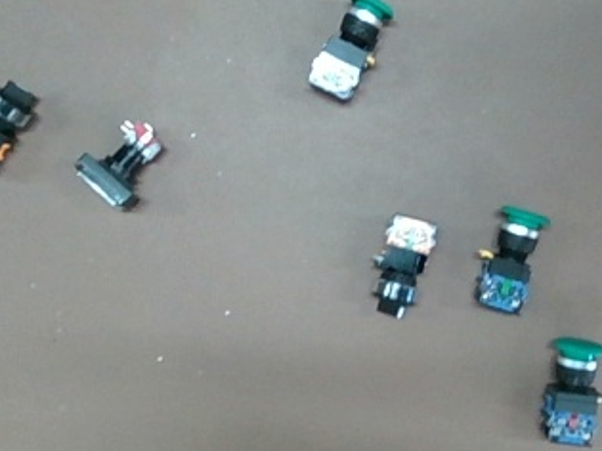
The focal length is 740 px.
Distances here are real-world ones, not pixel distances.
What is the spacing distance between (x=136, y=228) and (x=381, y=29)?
9.87 inches

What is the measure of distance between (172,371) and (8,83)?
265 millimetres

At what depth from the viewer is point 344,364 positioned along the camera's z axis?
1.938 feet

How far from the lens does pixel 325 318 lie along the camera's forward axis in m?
0.591

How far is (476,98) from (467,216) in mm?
93

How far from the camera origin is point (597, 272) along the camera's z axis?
22.81 inches

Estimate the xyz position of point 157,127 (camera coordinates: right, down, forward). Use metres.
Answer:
(-0.115, -0.079, 0.596)

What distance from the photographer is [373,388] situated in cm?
59.0

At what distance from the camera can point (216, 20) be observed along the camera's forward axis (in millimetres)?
592

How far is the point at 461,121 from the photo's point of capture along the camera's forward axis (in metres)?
0.583

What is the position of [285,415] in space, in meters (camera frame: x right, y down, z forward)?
(-0.012, 0.154, 0.594)

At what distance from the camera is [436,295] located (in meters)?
0.586

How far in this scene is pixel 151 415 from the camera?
60.0cm

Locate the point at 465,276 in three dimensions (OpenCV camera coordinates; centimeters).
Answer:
(12.9, 4.0, 58.5)

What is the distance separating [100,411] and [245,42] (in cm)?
32.2

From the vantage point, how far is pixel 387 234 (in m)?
0.586

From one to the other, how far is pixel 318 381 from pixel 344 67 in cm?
24.7

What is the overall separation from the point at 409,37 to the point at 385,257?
17.3 centimetres
